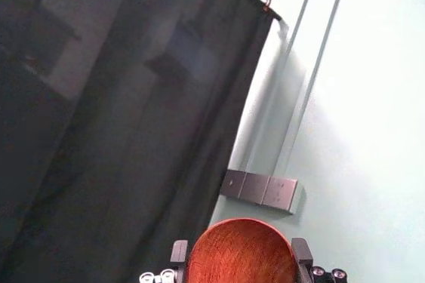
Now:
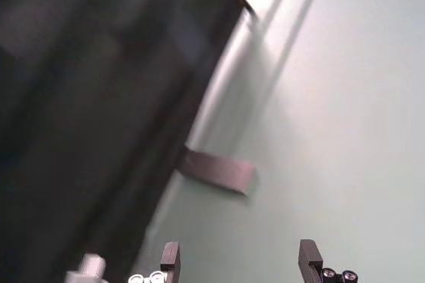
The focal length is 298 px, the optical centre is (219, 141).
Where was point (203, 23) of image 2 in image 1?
[231, 41]
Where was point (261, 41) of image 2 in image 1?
[293, 50]
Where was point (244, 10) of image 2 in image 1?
[274, 20]
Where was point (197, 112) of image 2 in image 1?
[234, 130]
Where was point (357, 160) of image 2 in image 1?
[415, 165]
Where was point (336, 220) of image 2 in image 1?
[397, 237]
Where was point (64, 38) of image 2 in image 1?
[97, 74]
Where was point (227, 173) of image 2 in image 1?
[269, 191]
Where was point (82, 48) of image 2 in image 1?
[114, 81]
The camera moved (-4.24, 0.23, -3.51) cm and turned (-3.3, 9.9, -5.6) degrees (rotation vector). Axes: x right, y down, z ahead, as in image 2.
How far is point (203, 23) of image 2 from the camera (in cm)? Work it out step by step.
Match in image 1: (231, 41)
Lens distortion: small
Without the rotation = (231, 41) rotated by (3.3, -9.9, 5.6) degrees = (190, 20)
Shift in x = 190 − 203 = -13 px
Pixels from centre = 190 − 219 = -29 px
Depth = (focal length × move right − pixels from centre × move ahead) / shift = (298 × (-4.24) − (-29) × (-3.51)) / (-13) = (-1263.52 − 101.79) / (-13) = -1365.31 / (-13) = 105.0 cm
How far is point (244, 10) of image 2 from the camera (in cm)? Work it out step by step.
Match in image 1: (274, 20)
Lens distortion: small
Without the rotation = (274, 20) rotated by (3.3, -9.9, 5.6) degrees = (235, 6)
Shift in x = 235 − 244 = -9 px, too small to triangulate
Depth by eye ≈ 121.4 cm
